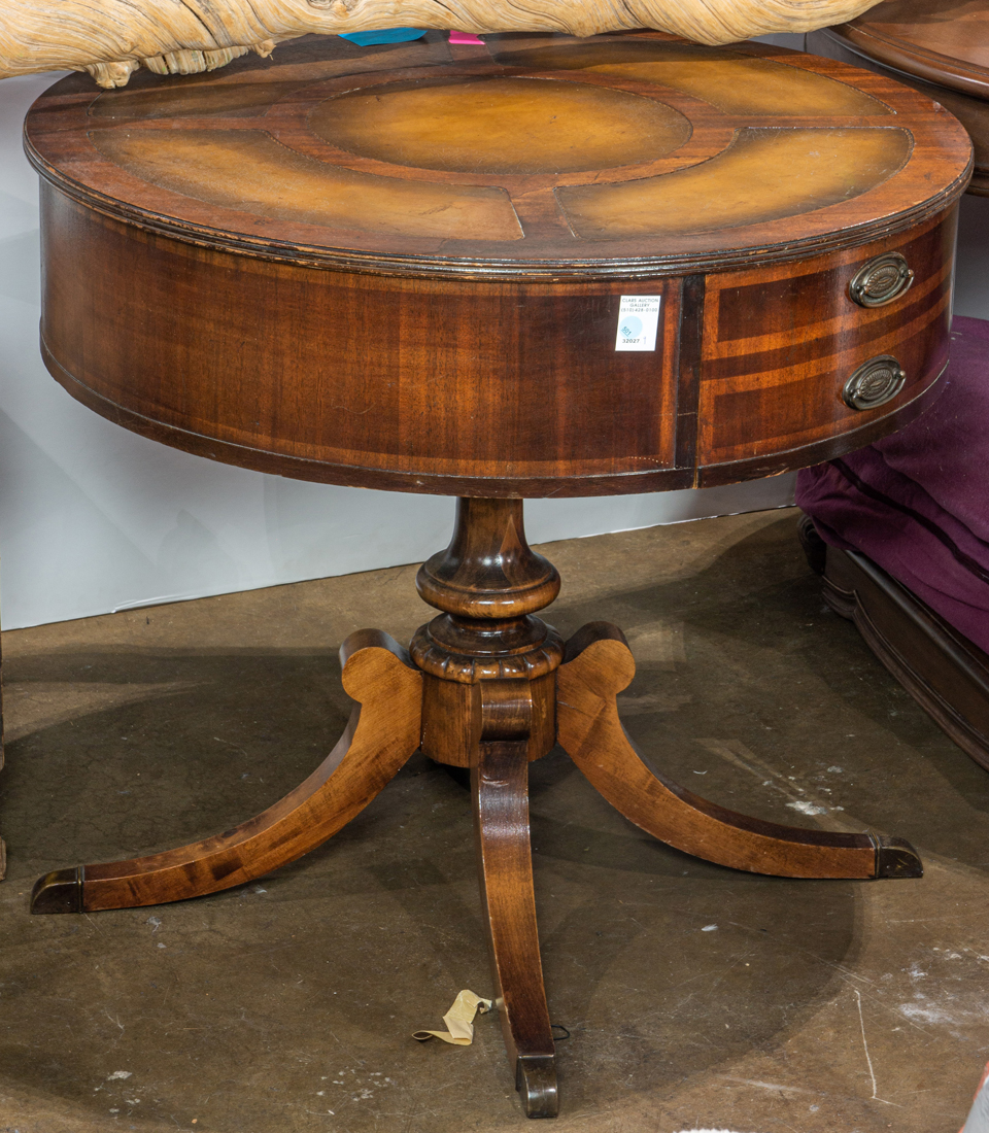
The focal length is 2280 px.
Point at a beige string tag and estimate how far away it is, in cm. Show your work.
Position in the image: (457, 1020)
Endpoints: (420, 1041), (489, 999)
Size in the image = sqrt((489 - 420)**2 + (1041 - 999)**2) = 81 px
True size ~ 6.8 cm
Depth = focal length * true size / size in the image = 2280 * 6.8 / 81 = 191.4 cm
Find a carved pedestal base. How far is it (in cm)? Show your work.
Position in the image: (487, 731)
Endpoints: (38, 887), (909, 847)
Size in the image = sqrt((909 - 38)**2 + (887 - 847)**2) = 872 px
True size ~ 77.6 cm
Depth = focal length * true size / size in the image = 2280 * 77.6 / 872 = 202.9 cm
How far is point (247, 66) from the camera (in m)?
2.011
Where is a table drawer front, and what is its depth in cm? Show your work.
Position in the image: (818, 348)
Endpoints: (701, 416), (952, 264)
Size in the image = sqrt((952 - 701)**2 + (416 - 264)**2) = 293 px
True size ~ 21.5 cm
Depth = focal length * true size / size in the image = 2280 * 21.5 / 293 = 167.3 cm
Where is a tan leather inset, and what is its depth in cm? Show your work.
Position in the image: (307, 187)
Endpoints: (93, 143), (521, 231)
Size in the image = sqrt((521 - 93)**2 + (231 - 143)**2) = 437 px
True size ~ 32.6 cm
Depth = focal length * true size / size in the image = 2280 * 32.6 / 437 = 170.1 cm
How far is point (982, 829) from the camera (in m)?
2.205
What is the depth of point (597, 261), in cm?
157.6
